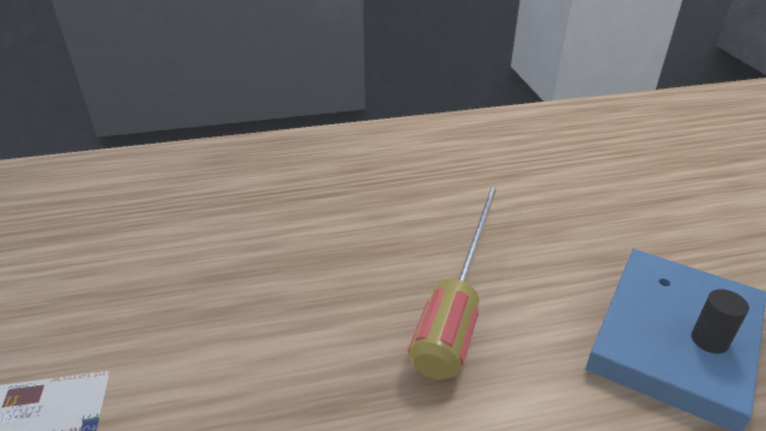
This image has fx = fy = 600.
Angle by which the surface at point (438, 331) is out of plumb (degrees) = 82 deg
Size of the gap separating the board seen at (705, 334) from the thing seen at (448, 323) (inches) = 1.8 in
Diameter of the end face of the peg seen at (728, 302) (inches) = 0.6 in
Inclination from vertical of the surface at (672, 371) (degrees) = 90 deg
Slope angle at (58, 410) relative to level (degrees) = 0 deg
